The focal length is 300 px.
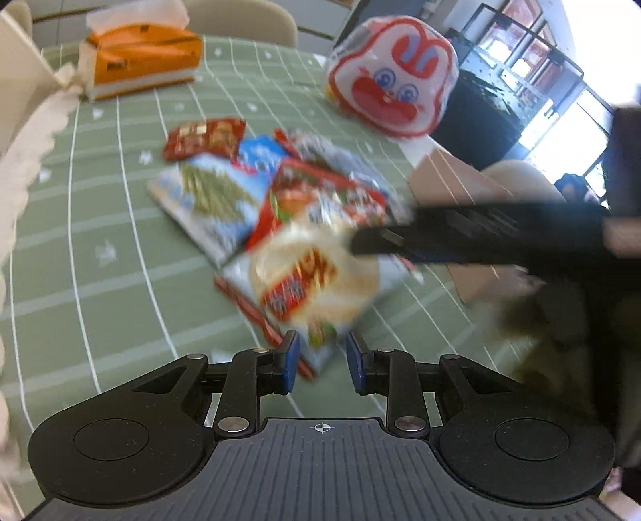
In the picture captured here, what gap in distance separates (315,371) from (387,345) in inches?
2.61

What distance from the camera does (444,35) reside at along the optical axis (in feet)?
5.519

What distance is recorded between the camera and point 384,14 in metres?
2.146

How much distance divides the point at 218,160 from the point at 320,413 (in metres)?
0.209

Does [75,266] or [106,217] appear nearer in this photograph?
[75,266]

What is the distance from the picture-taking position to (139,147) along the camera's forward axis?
0.226m

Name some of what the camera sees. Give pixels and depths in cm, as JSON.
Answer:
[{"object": "rice-cracker packet", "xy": [317, 284], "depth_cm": 16.5}, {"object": "orange tissue box", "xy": [140, 56], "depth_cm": 23.6}, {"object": "green checked tablecloth", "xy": [101, 240], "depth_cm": 16.3}, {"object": "red-and-white rabbit-face bag", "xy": [395, 75], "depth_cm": 39.4}]

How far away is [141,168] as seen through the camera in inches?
8.41

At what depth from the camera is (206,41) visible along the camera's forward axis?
37.8 centimetres

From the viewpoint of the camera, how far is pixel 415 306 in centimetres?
25.6

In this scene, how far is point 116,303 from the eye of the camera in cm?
14.8

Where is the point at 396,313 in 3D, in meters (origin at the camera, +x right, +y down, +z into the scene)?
(0.062, 0.040, 0.241)

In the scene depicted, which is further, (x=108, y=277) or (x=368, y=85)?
(x=368, y=85)

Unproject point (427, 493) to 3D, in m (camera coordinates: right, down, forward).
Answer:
(0.019, 0.040, 0.039)

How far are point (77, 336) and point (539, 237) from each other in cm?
22.5

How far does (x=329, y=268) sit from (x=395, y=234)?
0.047 meters

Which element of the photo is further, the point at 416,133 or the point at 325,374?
the point at 416,133

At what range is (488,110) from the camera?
1.648 meters
